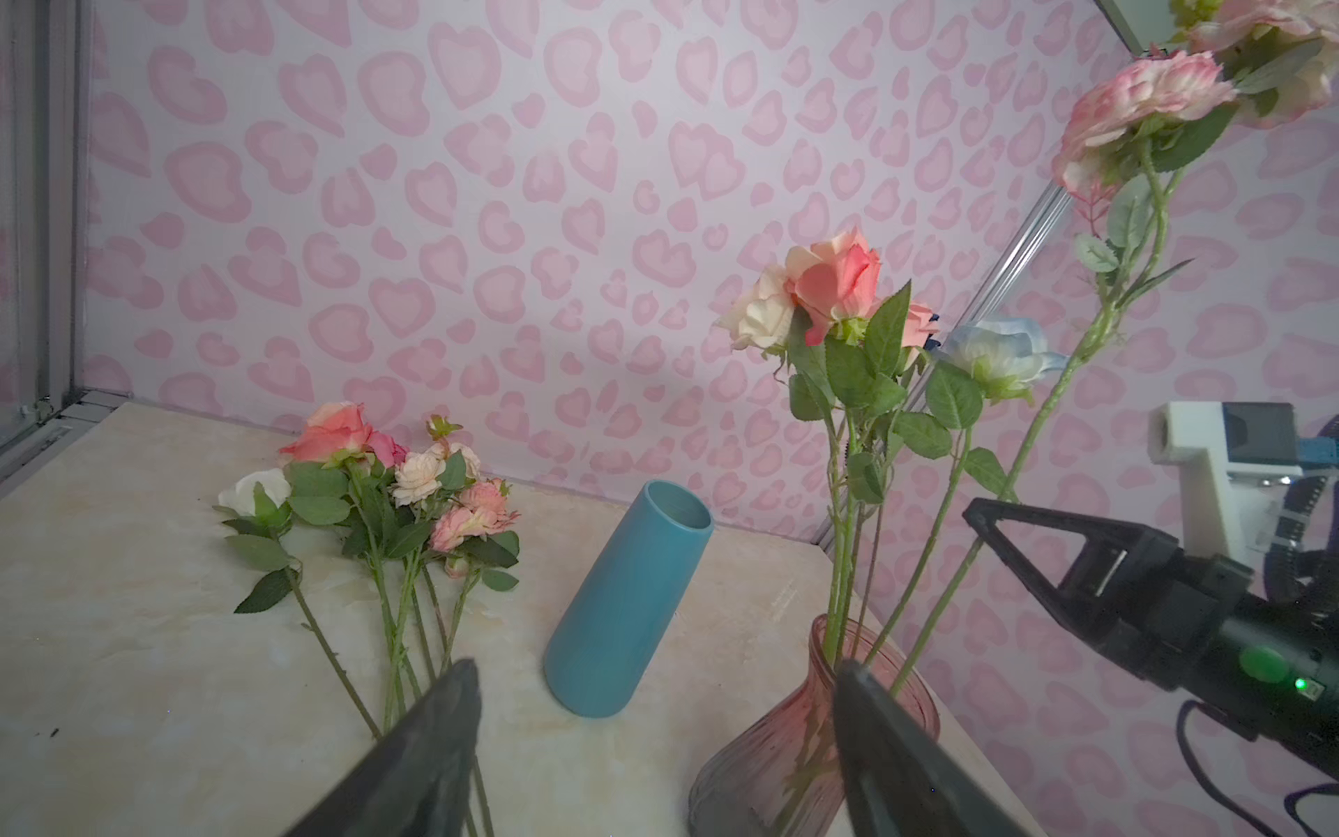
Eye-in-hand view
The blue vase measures 3 inches across.
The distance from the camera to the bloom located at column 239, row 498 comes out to 17 inches.
